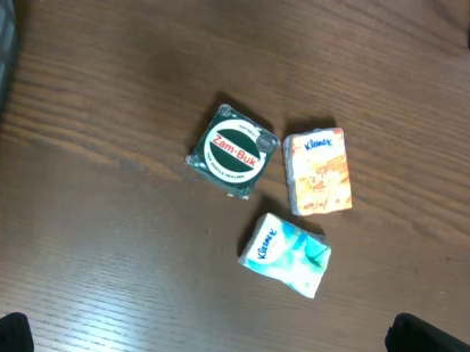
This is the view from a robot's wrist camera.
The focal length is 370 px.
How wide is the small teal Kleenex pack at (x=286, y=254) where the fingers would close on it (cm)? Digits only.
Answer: 4.8
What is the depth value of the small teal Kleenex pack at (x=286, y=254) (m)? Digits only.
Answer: 0.322
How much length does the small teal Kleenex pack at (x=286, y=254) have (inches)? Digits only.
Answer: 2.8
